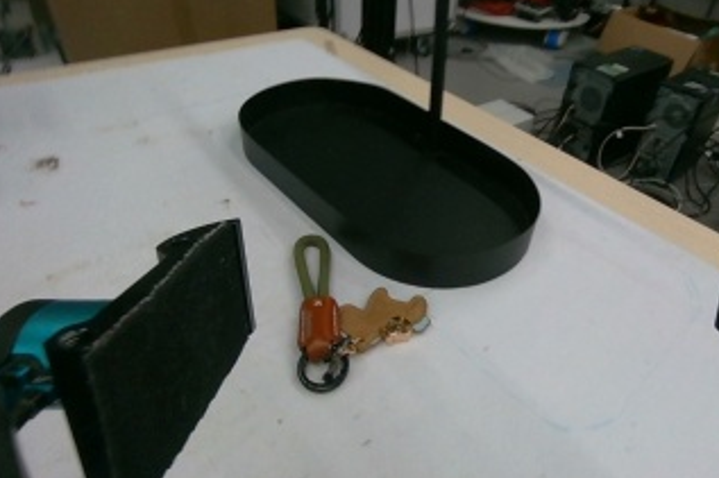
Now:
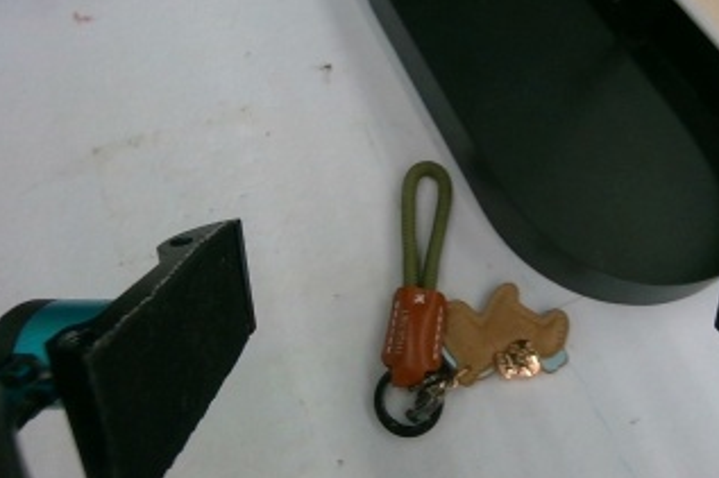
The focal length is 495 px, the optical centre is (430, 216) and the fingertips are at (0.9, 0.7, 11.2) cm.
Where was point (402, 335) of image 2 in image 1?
[309, 326]
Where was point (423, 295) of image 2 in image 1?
[320, 300]
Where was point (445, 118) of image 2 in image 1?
[320, 209]
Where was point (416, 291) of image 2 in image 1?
[314, 299]
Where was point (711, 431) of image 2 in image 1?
[539, 341]
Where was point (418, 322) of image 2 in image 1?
[320, 317]
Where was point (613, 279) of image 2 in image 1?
[454, 257]
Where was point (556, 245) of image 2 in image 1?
[410, 252]
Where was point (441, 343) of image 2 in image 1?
[339, 328]
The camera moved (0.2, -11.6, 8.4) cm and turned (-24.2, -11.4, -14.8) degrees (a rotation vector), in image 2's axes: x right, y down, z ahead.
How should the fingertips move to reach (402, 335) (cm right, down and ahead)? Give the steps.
Same point in image 1: (309, 326)
Lens distortion: small
With the camera's turn undone = (309, 326) rotated by (24.2, 11.4, 14.8) degrees = (413, 94)
Parallax in y = 94 − 335 = -241 px
Pixels from centre = 94 − 216 = -122 px
Depth = (focal length × move down − pixels from centre × move ahead) ÷ parallax = (495 × (-11.6) − (-122) × 8.4) ÷ (-241) = (-5742 − (-1024.8)) ÷ (-241) = -4717.2 ÷ (-241) = 19.6 cm
Right of the camera = (x − centre x) × depth ÷ focal length = (402 − 430) × 19.6 ÷ 495 = -1.1 cm
Down from the camera = (y − centre y) × depth ÷ focal length = (335 − 216) × 19.6 ÷ 495 = 4.7 cm
From the fingertips = (right, down, depth) − fingertips = (-1.1, 4.7, 19.6) − (0.9, 0.7, 11.2) = (-2.0, 4.0, 8.4) cm
Would the fingertips close on that exact spot? no
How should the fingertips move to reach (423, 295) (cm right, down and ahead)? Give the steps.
Same point in image 1: (320, 300)
Lens distortion: small
With the camera's turn undone = (320, 300) rotated by (24.2, 11.4, 14.8) degrees = (429, 71)
Parallax in y = 71 − 295 = -224 px
Pixels from centre = 71 − 216 = -145 px
Depth = (focal length × move down − pixels from centre × move ahead) ÷ parallax = (495 × (-11.6) − (-145) × 8.4) ÷ (-224) = (-5742 − (-1218)) ÷ (-224) = -4524 ÷ (-224) = 20.2 cm
Right of the camera = (x − centre x) × depth ÷ focal length = (423 − 430) × 20.2 ÷ 495 = -0.3 cm
Down from the camera = (y − centre y) × depth ÷ focal length = (295 − 216) × 20.2 ÷ 495 = 3.2 cm
From the fingertips = (right, down, depth) − fingertips = (-0.3, 3.2, 20.2) − (0.9, 0.7, 11.2) = (-1.2, 2.5, 9.0) cm
Would the fingertips close on that exact spot? no
